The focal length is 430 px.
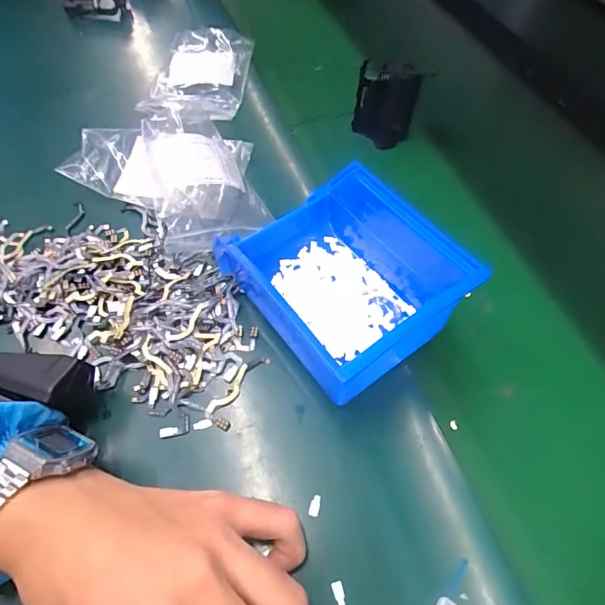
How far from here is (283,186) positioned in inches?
15.50

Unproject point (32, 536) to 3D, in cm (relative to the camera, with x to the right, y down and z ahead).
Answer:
(-11.4, 9.9, 18.3)

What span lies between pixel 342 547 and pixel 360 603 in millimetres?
26

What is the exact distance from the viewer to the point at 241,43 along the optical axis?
1.656 ft

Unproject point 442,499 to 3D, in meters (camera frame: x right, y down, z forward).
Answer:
(0.079, 0.111, 0.244)

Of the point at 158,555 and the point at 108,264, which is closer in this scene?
the point at 158,555

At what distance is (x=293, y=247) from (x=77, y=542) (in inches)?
8.64

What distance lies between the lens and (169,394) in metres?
0.279

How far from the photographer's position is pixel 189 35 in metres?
0.489

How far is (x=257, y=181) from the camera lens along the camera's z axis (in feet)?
1.307

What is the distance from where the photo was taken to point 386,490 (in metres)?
0.246

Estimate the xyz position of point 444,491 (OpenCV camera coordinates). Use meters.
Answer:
(0.080, 0.107, 0.246)

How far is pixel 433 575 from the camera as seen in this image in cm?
22.4

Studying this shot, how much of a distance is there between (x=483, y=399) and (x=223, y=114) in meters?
0.364

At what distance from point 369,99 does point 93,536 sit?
0.413 meters

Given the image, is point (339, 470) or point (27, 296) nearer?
point (339, 470)

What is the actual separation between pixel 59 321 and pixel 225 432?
146 mm

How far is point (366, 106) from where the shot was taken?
1.412 ft

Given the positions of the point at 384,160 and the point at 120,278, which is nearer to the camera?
the point at 120,278

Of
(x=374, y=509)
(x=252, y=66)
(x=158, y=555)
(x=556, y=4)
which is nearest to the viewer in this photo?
(x=158, y=555)

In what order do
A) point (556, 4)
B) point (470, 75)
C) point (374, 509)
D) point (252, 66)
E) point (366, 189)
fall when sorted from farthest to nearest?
point (556, 4) → point (252, 66) → point (470, 75) → point (366, 189) → point (374, 509)

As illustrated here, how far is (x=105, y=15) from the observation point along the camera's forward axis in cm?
55.3

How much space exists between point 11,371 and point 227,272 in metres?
0.145
